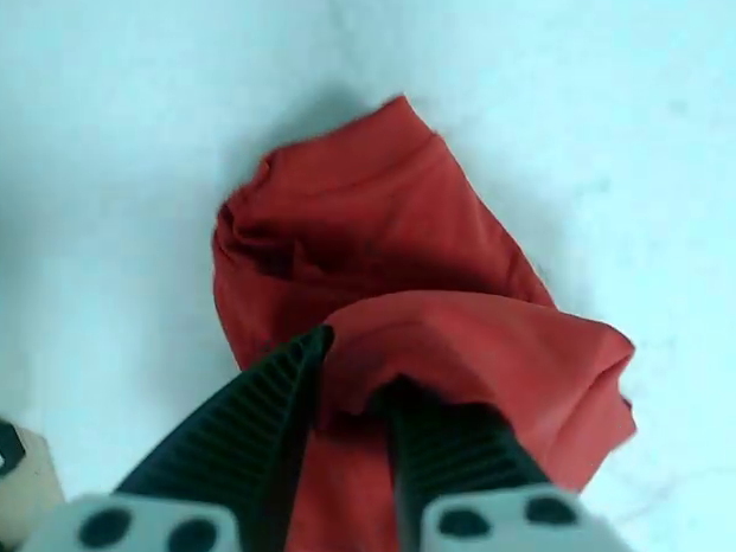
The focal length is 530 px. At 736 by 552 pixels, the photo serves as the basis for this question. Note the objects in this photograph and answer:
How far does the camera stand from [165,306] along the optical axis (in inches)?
8.43

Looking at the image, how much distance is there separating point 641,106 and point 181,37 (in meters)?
0.191

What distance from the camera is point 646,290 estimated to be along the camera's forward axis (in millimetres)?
227

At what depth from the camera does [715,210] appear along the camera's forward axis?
0.228m

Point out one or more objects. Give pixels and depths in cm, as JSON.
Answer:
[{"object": "red shirt", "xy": [377, 264], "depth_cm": 19.8}]

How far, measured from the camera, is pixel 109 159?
21.2 centimetres

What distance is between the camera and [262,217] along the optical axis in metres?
0.196

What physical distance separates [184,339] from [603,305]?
17.4 cm

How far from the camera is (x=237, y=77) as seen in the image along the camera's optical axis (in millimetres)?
215

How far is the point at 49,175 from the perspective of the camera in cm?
21.1

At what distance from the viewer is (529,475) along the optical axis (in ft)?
0.281

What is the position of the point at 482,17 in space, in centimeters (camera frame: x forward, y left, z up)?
(22.1, -4.8, 10.7)

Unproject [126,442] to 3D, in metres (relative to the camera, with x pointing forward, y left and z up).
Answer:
(0.214, 0.095, -0.066)

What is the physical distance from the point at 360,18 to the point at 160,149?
96 millimetres

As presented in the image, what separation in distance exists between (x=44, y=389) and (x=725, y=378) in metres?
0.282
